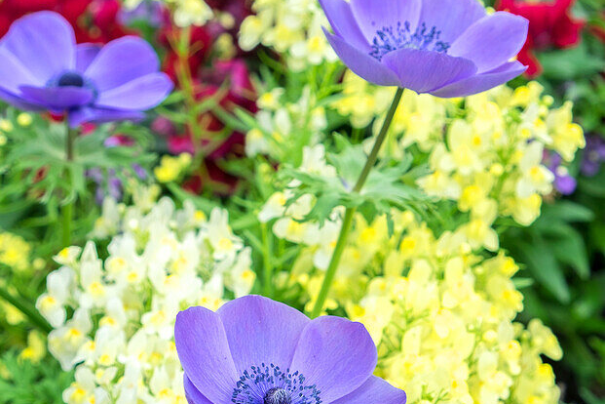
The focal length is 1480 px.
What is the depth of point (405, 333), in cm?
51.8
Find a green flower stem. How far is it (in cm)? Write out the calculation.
Pixel: (353, 209)
Opposite edges: (313, 316), (400, 86)
Apparent size = √((400 − 313)² + (316 − 86)²) = 246 px
Real size ≈ 8.5 cm
Depth = focal length × real size / apparent size = 1480 × 8.5 / 246 = 51.1 cm
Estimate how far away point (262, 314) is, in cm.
44.3
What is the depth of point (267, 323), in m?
0.44
